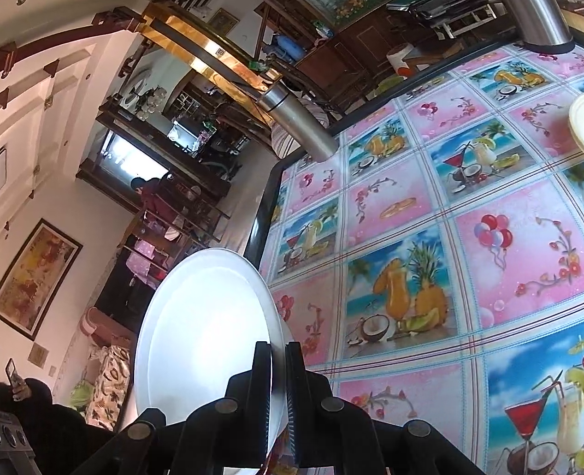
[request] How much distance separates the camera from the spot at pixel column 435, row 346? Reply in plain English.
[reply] From the lens, the spot at pixel column 435, row 346 is about 20.8 cm away.
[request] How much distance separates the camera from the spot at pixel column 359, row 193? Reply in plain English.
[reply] From the lens, the spot at pixel column 359, row 193 is about 42.8 cm away.
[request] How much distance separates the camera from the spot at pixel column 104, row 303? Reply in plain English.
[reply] From the lens, the spot at pixel column 104, row 303 is about 329.0 cm away.
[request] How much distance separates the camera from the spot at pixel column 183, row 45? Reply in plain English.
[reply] From the lens, the spot at pixel column 183, row 45 is about 257.1 cm away.
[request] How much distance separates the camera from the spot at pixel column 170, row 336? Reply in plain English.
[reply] From the lens, the spot at pixel column 170, row 336 is about 19.6 cm away.
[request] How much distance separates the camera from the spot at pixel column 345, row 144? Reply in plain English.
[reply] From the lens, the spot at pixel column 345, row 144 is about 56.7 cm away.
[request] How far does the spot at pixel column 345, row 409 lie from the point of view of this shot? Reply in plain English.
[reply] The estimated depth of the spot at pixel column 345, row 409 from the camera is 7.0 cm.
